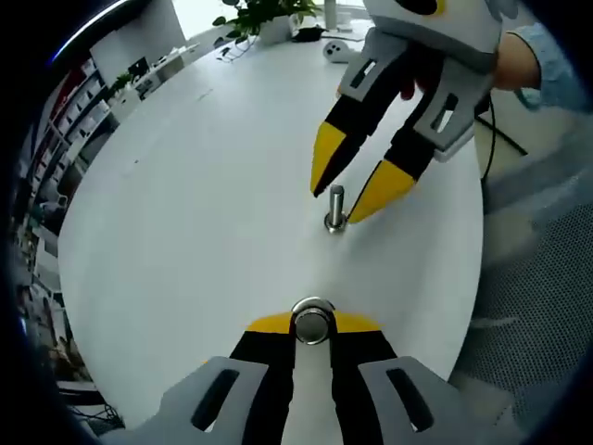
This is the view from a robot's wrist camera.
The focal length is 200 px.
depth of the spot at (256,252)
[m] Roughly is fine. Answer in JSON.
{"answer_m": 0.19}
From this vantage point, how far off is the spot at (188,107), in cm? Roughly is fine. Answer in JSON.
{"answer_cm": 35}
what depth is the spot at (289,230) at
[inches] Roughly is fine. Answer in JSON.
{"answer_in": 8}
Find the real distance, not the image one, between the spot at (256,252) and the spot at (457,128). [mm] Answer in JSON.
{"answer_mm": 191}
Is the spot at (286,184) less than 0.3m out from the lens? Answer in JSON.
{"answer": true}
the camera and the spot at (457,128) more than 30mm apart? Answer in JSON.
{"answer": true}
